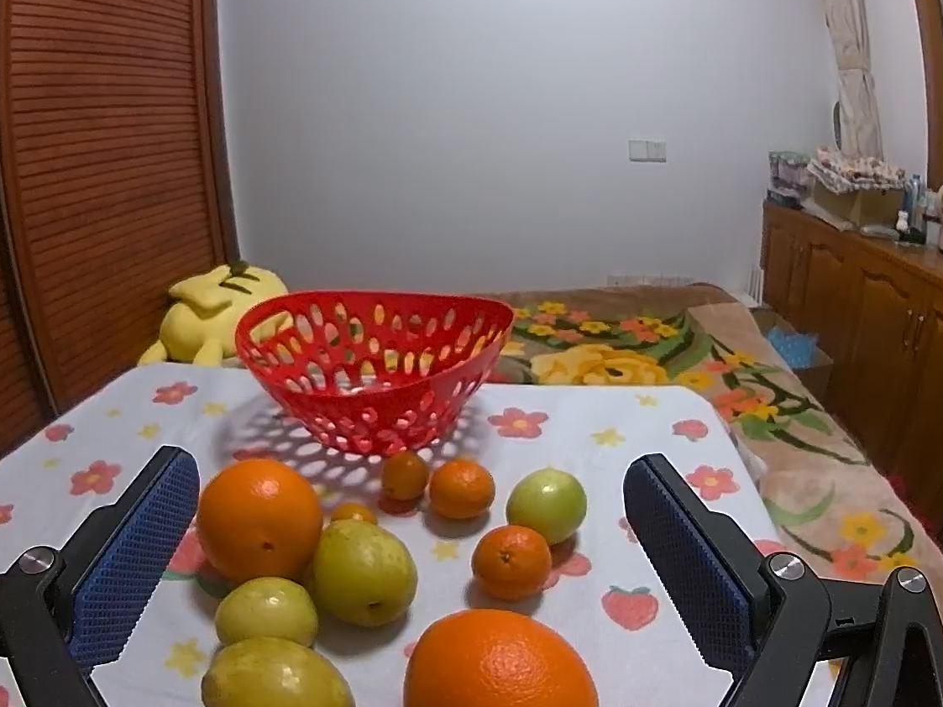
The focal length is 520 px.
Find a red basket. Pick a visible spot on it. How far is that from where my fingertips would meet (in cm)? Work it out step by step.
Where the fingertips would meet: pixel (416, 444), depth ≈ 12.9 cm
Red basket: pixel (375, 368), depth ≈ 54.4 cm
Forward = object depth - fingertip depth = 54.4 - 12.9 = 41.5 cm
Right of the fingertips ≈ -3.9 cm
Down from the fingertips ≈ 3.3 cm
Distance = sqrt(forward^2 + right^2 + down^2) = sqrt(41.5^2 + (-3.9)^2 + 3.3^2) = 41.8 cm
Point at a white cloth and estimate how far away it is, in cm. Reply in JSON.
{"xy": [636, 418], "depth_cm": 44.0}
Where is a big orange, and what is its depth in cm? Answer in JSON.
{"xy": [501, 700], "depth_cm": 14.0}
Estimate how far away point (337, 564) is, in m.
0.245
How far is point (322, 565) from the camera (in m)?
0.249
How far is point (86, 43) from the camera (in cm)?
85.0
